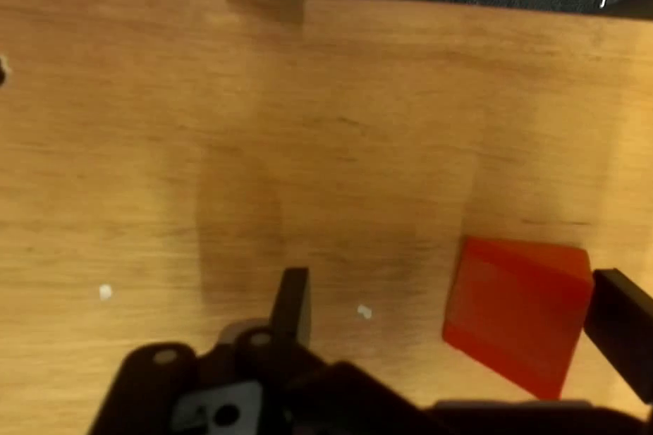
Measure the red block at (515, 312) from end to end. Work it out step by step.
Real size ≈ 4.5 cm
Opposite edges: (500, 374), (533, 242)
Size in pixels = √((533 - 500)² + (374 - 242)²) = 136 px
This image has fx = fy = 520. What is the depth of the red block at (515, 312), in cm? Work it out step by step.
Distance from the camera = focal length · real size / size in pixels = 520 · 4.5 / 136 = 17.2 cm
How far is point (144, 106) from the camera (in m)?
0.15
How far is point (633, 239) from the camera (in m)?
0.19
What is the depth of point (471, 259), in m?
0.17
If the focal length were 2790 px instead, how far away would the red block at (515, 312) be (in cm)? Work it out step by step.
Distance from the camera = focal length · real size / size in pixels = 2790 · 4.5 / 136 = 92.3 cm
